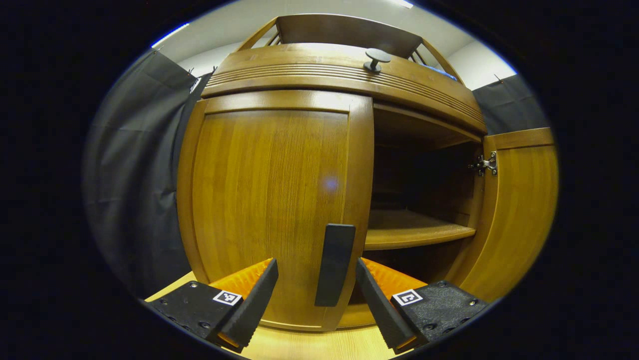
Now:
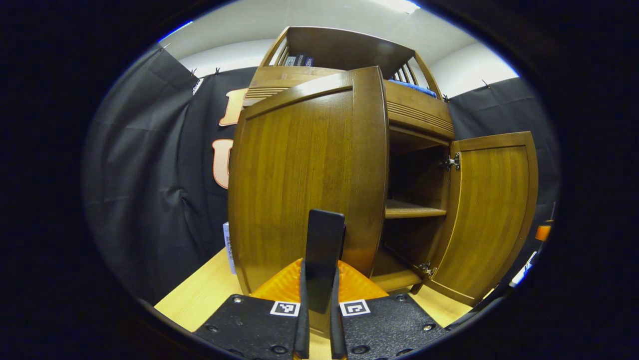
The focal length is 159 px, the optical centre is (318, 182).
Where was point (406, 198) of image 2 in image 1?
[423, 209]
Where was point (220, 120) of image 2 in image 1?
hidden
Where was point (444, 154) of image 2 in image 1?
[475, 153]
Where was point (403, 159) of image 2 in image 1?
[420, 161]
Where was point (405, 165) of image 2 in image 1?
[422, 168]
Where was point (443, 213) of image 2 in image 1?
[471, 234]
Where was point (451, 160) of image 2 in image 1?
[485, 161]
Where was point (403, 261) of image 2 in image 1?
hidden
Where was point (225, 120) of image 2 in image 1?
hidden
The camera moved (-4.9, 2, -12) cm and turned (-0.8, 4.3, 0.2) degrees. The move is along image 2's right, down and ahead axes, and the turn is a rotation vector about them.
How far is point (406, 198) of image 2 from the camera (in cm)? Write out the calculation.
In image 1: (423, 209)
Lens distortion: too large to triangulate
Depth by eye ≈ 57.5 cm
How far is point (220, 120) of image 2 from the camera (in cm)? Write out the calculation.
In image 1: hidden, so can't triangulate
Depth by eye ≈ 79.7 cm
